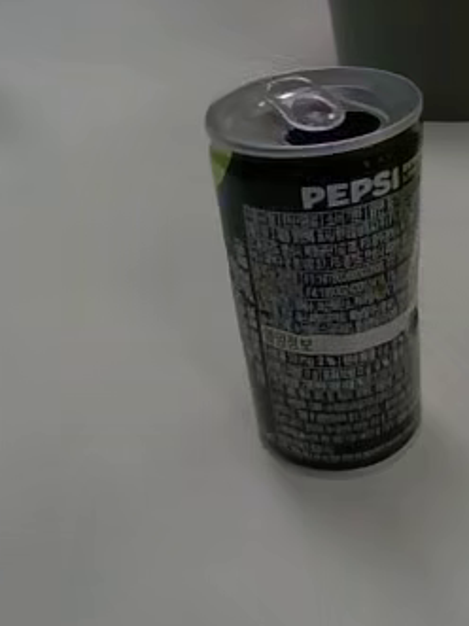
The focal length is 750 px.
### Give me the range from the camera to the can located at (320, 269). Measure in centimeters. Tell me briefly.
The range from the camera to the can located at (320, 269) is 17.6 centimeters.

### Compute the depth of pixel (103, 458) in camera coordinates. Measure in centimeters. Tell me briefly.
The distance from the camera to pixel (103, 458) is 22.9 centimeters.

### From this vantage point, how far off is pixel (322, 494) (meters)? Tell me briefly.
Pixel (322, 494) sits 0.208 meters from the camera.

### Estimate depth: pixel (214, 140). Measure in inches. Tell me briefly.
In this image, the depth of pixel (214, 140) is roughly 6.8 inches.

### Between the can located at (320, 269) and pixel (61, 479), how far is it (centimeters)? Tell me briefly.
A straight line from pixel (61, 479) to the can located at (320, 269) would be 10.5 centimeters long.

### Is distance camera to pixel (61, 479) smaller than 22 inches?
Yep

